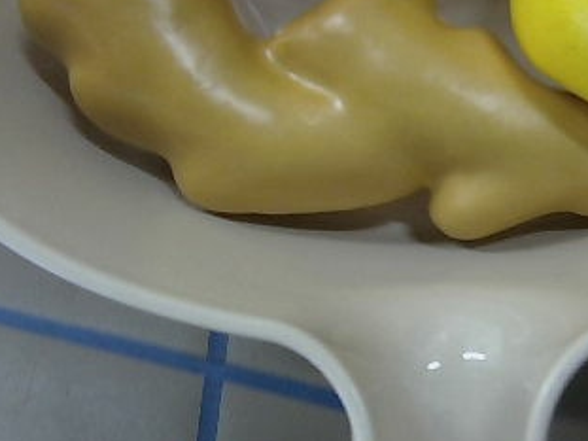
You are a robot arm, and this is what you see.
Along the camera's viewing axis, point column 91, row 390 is 46.2 cm out.
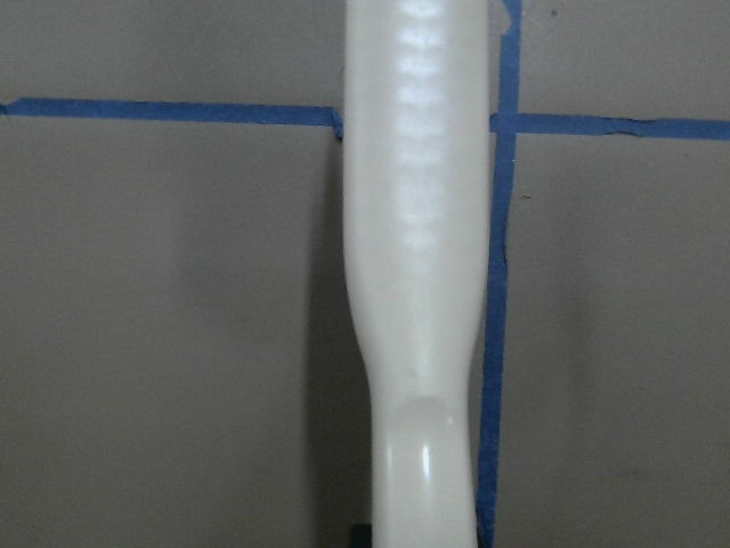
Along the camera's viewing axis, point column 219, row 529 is 27.0 cm out.
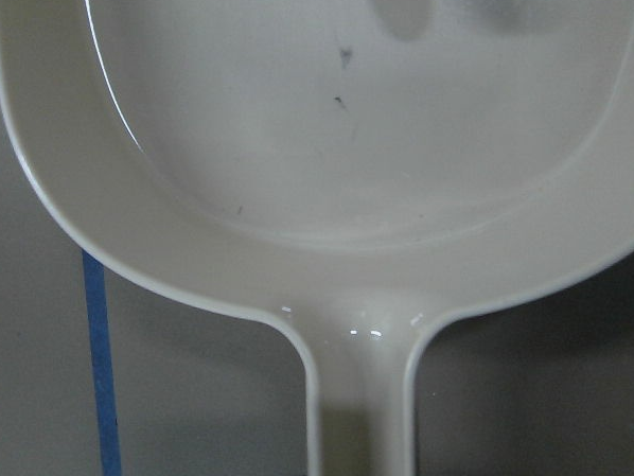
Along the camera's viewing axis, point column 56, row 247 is 22.9 cm out.
